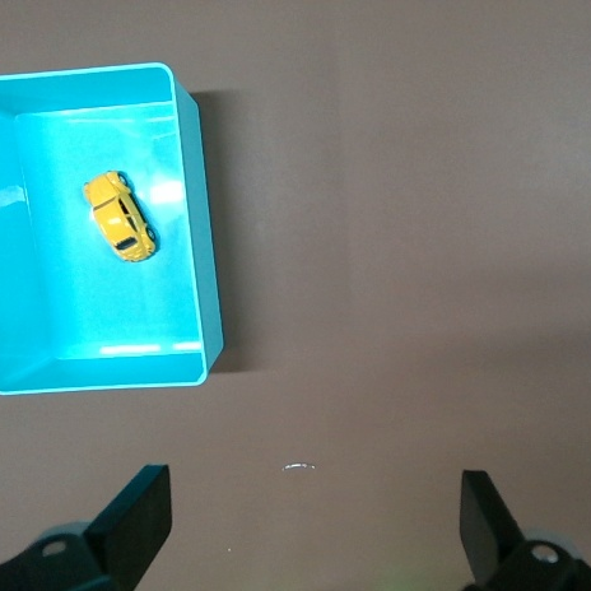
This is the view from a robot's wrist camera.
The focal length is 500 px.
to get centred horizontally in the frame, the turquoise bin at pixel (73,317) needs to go right.
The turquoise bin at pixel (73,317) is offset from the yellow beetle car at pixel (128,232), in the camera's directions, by 9.4 cm to the left, 9.8 cm down and 5.5 cm forward.
